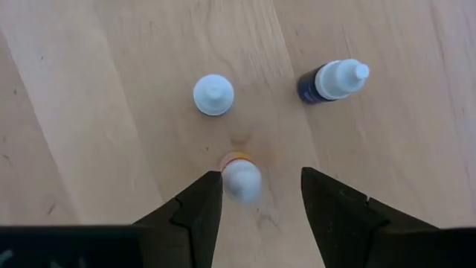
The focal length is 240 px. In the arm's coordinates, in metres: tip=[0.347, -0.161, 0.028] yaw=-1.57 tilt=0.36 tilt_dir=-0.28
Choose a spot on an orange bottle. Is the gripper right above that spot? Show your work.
Orange bottle: pixel (241, 177)
Going straight down, the gripper lands at: (262, 176)
Offset right in the image ≈ -0.011 m
Offset up in the image ≈ 0.002 m
Image right, in the arm's axes = (cos(yaw), sin(yaw)) = (cos(-1.57), sin(-1.57)) = (0.001, -1.000)
Image up, in the arm's axes = (-sin(yaw), cos(yaw)) = (1.000, 0.001)
Move = offset right × image right + offset up × image up = -0.011 × (0.001, -1.000) + 0.002 × (1.000, 0.001) = (0.002, 0.011) m
Goal = tip + move = (0.347, -0.161) + (0.002, 0.011) = (0.349, -0.150) m
Distance to move = √(0.002² + 0.011²) = 0.011 m
Lined up (within 0.02 m)? 0.011 < 0.02, so yes
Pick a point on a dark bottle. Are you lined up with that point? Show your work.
Dark bottle: pixel (332, 80)
Going straight down, the gripper lands at: (262, 176)
Offset right in the image ≈ 0.029 m
Offset up in the image ≈ 0.042 m
Image right, in the arm's axes = (cos(yaw), sin(yaw)) = (cos(-1.57), sin(-1.57)) = (0.001, -1.000)
Image up, in the arm's axes = (-sin(yaw), cos(yaw)) = (1.000, 0.001)
Move = offset right × image right + offset up × image up = 0.029 × (0.001, -1.000) + 0.042 × (1.000, 0.001) = (0.042, -0.029) m
Goal = tip + move = (0.347, -0.161) + (0.042, -0.029) = (0.389, -0.190) m
Distance to move = √(0.042² + (-0.029)²) = 0.051 m
Lined up (within 0.02 m)? 0.051 ≥ 0.02, so no
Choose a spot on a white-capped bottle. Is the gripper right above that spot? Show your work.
White-capped bottle: pixel (213, 94)
Going straight down, the gripper lands at: (262, 176)
Offset right in the image ≈ -0.022 m
Offset up in the image ≈ 0.034 m
Image right, in the arm's axes = (cos(yaw), sin(yaw)) = (cos(-1.57), sin(-1.57)) = (0.001, -1.000)
Image up, in the arm's axes = (-sin(yaw), cos(yaw)) = (1.000, 0.001)
Move = offset right × image right + offset up × image up = -0.022 × (0.001, -1.000) + 0.034 × (1.000, 0.001) = (0.034, 0.022) m
Goal = tip + move = (0.347, -0.161) + (0.034, 0.022) = (0.381, -0.139) m
Distance to move = √(0.034² + 0.022²) = 0.040 m
Lined up (within 0.02 m)? 0.040 ≥ 0.02, so no
